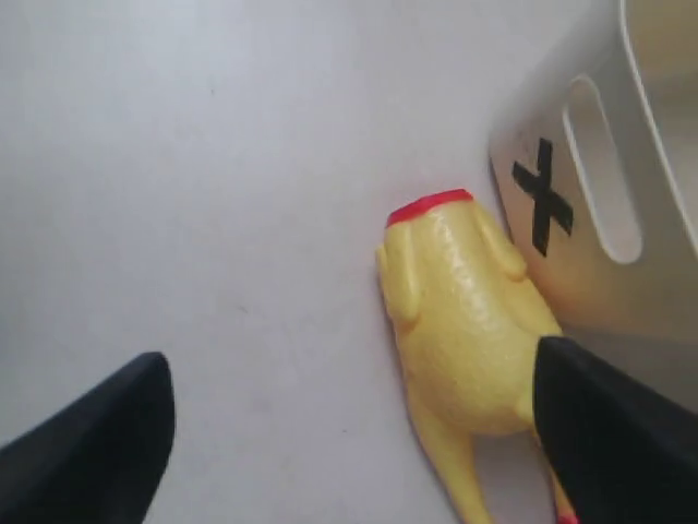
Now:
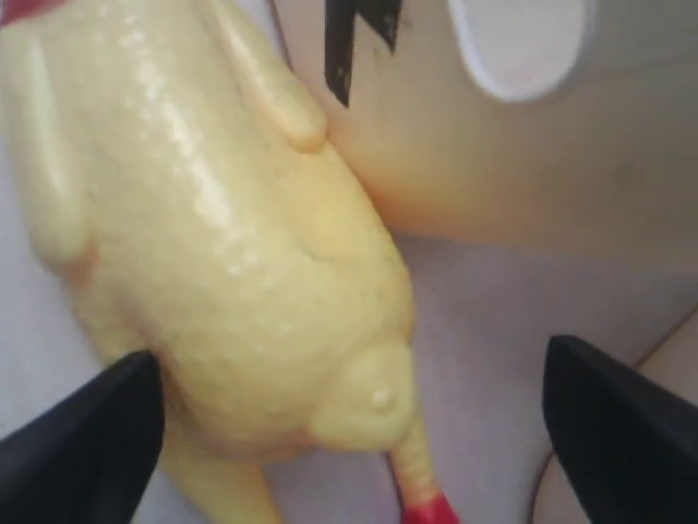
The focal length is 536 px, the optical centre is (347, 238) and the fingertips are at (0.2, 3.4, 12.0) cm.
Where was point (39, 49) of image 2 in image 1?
[409, 233]
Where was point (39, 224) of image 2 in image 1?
[401, 302]
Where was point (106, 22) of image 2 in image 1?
[438, 225]
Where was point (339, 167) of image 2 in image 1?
[532, 289]
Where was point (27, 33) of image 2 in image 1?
[405, 227]
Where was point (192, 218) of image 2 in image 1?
[468, 305]
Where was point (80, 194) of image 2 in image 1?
[420, 292]
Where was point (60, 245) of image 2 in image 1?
[408, 312]
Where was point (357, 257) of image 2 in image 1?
[542, 331]
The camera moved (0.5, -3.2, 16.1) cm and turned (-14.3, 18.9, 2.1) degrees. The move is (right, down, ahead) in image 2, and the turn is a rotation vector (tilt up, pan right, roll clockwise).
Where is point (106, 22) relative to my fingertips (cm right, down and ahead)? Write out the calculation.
Same point in image 1: (438, 225)
Lens distortion: small
With the camera's turn undone = (438, 225) rotated by (14.3, -18.9, -2.1) degrees = (256, 86)
Parallax in x = 256 − 106 = 150 px
Pixels from centre = 256 − 347 = -91 px
Depth = (focal length × move right − pixels from centre × move ahead) ÷ parallax = (536 × 0.5 − (-91) × 16.1) ÷ 150 = (268 − (-1465.1)) ÷ 150 = 1733.1 ÷ 150 = 11.6 cm
Right of the camera = (x − centre x) × depth ÷ focal length = (106 − 347) × 11.6 ÷ 536 = -5.2 cm
Down from the camera = (y − centre y) × depth ÷ focal length = (22 − 238) × 11.6 ÷ 536 = -4.7 cm
Offset = (right, down, depth) − fingertips = (-5.2, -4.7, 11.6) − (0.2, 3.4, 12.0) = (-5.4, -8.1, -0.4) cm
Between the fingers? no
